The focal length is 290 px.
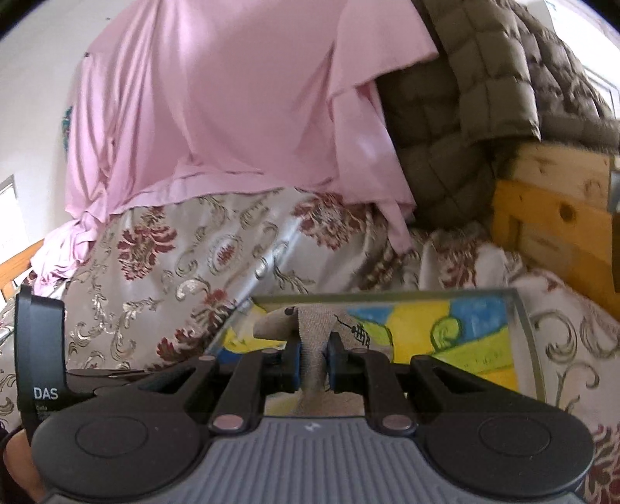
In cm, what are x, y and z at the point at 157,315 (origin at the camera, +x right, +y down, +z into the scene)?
(-23.8, 7.1, 39.0)

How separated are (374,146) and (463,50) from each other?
25.2 centimetres

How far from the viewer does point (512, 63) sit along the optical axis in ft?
0.839

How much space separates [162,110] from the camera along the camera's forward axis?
69.0cm

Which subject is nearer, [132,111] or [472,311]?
[472,311]

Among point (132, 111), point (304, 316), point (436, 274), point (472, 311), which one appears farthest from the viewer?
point (132, 111)

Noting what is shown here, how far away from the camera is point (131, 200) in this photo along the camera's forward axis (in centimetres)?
59.2

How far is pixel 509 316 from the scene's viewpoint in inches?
9.71

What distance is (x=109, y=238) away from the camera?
530 mm

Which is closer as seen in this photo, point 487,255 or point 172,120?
point 487,255

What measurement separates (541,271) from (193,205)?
593mm

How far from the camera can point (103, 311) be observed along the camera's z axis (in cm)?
38.9

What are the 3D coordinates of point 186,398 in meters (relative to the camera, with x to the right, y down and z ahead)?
(-0.032, 0.033, 0.063)

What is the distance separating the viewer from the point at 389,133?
20.35 inches

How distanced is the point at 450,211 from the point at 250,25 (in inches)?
31.85

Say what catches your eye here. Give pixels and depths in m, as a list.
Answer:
- olive quilted blanket (446, 116): 0.439 m
- pink sheet (217, 97): 0.695 m
- small beige cloth drawstring pouch (310, 330): 0.119 m

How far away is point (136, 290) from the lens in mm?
420

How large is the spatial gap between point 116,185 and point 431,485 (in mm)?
965
